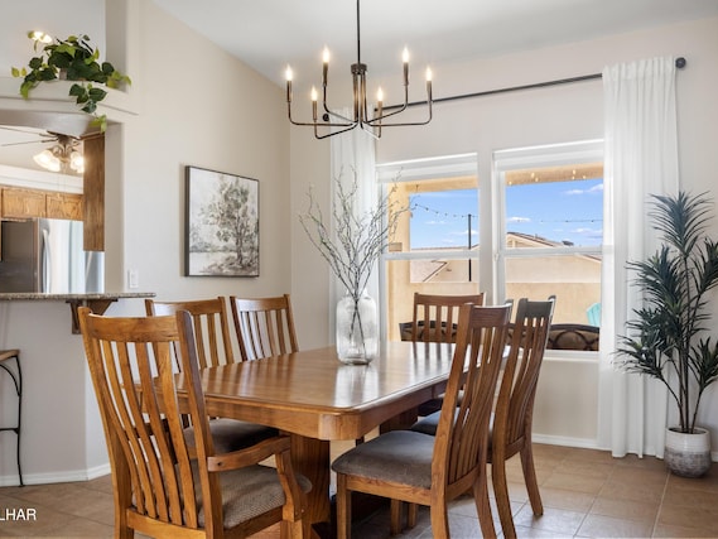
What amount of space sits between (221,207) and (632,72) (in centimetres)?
293

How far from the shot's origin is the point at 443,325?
172 inches

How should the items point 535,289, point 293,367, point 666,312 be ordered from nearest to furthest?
point 293,367 < point 666,312 < point 535,289

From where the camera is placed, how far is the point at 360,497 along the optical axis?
2.74 metres

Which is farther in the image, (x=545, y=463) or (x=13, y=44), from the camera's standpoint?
(x=13, y=44)

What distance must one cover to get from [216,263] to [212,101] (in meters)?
1.19

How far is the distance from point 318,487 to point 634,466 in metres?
2.16

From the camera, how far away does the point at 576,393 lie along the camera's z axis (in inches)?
157

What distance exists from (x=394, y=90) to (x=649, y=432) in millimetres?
3024

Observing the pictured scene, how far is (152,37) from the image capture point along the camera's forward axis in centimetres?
376

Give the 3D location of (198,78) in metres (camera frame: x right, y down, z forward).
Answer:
(-1.15, -1.36, 4.15)

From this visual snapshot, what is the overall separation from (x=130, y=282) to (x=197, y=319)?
109 centimetres

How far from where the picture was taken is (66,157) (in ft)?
15.1

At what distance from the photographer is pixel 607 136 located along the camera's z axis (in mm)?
3801

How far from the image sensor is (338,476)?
209 centimetres

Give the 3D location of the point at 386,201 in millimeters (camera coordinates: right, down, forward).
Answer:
(222, -548, 4691)

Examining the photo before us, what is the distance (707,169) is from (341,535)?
3.08m

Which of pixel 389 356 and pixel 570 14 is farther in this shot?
pixel 570 14

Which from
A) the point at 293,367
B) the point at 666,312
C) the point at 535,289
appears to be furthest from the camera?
the point at 535,289

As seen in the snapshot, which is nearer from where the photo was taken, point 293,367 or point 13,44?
point 293,367

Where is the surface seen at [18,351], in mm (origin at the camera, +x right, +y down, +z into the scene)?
(-1892, 455, 3210)

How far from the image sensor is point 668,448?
336 centimetres

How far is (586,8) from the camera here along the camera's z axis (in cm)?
358
